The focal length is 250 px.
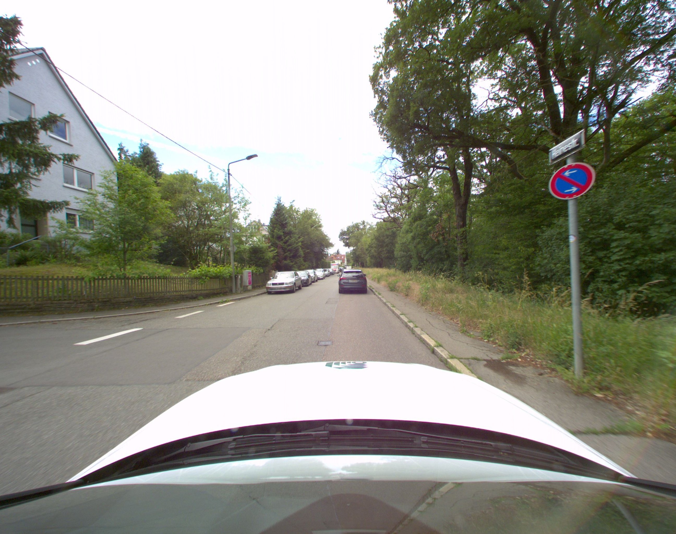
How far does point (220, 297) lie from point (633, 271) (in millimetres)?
15872

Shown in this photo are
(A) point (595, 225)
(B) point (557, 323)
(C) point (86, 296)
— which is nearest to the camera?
(B) point (557, 323)

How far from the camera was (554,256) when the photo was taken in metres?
7.98

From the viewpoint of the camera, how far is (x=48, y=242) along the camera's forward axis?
12160mm

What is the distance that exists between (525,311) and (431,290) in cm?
545

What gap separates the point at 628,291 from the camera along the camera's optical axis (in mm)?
6422

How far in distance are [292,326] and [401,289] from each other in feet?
27.8

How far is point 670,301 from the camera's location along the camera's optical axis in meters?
5.79

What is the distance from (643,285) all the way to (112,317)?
50.2 ft

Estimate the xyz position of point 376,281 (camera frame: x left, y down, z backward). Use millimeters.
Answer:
(-3337, 1592, -24857)

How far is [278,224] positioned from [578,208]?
92.1 feet

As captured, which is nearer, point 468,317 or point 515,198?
point 468,317

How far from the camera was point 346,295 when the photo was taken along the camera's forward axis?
46.3ft

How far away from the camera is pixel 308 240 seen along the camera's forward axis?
156 feet

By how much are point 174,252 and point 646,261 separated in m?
26.0

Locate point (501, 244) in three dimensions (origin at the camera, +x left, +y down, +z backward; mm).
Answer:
(-7248, -939, -11553)

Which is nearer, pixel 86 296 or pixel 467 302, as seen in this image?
pixel 467 302

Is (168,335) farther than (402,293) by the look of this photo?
No

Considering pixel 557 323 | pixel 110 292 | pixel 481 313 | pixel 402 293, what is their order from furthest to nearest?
1. pixel 402 293
2. pixel 110 292
3. pixel 481 313
4. pixel 557 323

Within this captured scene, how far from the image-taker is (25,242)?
12856 mm

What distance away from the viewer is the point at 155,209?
11042 millimetres

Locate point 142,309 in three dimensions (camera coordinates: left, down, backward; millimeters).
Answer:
(7491, 1638, -9476)

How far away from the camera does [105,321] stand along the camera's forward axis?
757 centimetres
